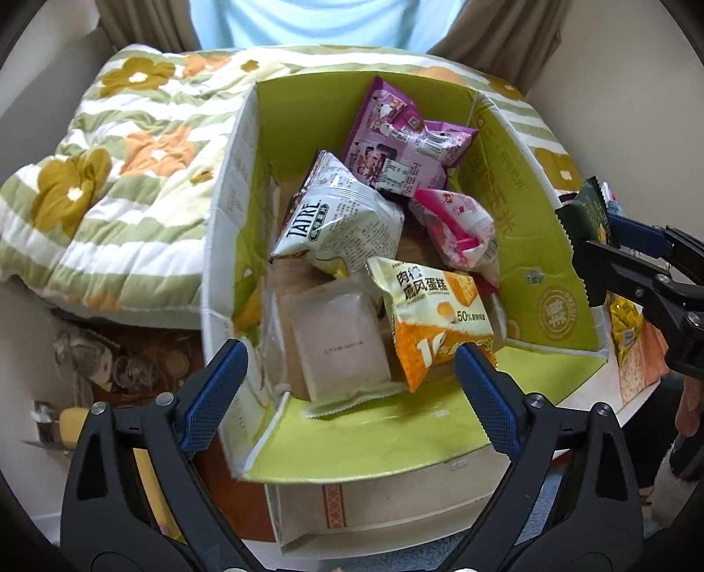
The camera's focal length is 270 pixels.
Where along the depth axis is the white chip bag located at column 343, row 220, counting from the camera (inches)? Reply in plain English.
Approximately 8 inches.

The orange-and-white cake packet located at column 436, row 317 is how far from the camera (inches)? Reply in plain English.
About 7 inches.

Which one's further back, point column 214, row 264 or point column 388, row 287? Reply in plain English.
The more distant is point column 388, row 287.

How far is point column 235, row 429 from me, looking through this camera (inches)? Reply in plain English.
Its depth is about 4 inches.

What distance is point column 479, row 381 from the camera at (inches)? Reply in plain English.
Maybe 3 inches.

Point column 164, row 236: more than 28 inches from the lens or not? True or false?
False

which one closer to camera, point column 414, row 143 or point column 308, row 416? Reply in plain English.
Point column 308, row 416.

